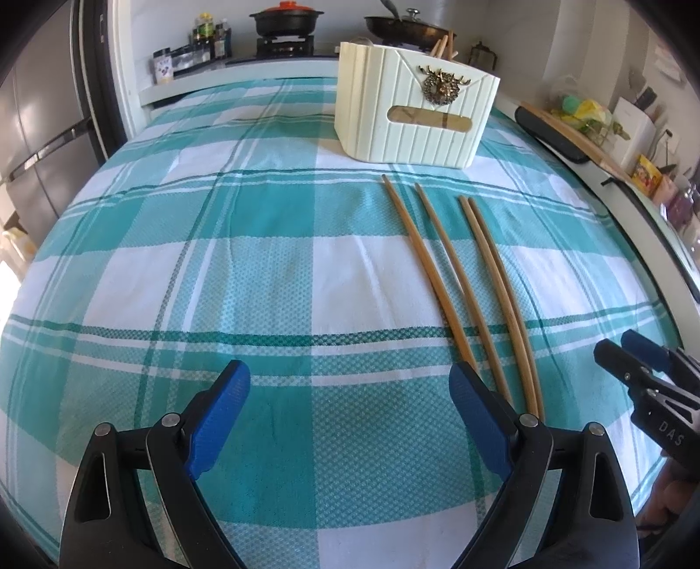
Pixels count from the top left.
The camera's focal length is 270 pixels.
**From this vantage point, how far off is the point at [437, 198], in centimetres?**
22.8

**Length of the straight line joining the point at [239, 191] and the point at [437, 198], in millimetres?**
177

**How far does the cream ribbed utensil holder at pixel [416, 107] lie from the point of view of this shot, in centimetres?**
21.1

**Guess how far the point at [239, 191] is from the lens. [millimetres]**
214

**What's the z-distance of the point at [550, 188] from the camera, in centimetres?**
29.7

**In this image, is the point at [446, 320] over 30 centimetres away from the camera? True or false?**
false

